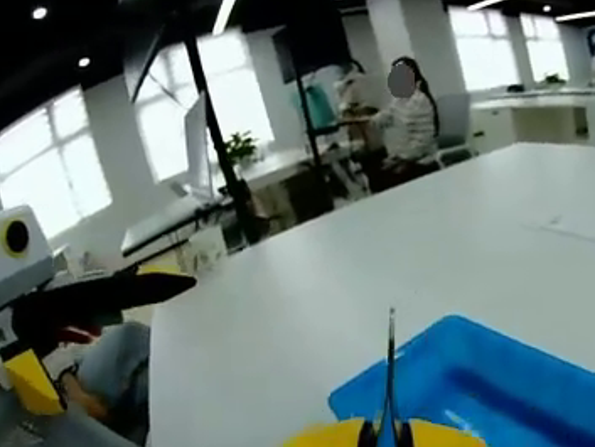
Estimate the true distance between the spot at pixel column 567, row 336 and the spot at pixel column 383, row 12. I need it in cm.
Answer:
430 centimetres
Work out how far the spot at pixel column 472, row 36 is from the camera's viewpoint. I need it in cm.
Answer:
437 centimetres
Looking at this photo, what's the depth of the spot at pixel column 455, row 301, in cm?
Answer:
35 centimetres
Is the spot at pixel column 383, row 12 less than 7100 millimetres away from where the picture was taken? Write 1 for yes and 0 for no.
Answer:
1
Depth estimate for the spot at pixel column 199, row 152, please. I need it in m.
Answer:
0.86 metres
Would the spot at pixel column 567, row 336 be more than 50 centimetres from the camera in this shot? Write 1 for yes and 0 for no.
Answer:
0
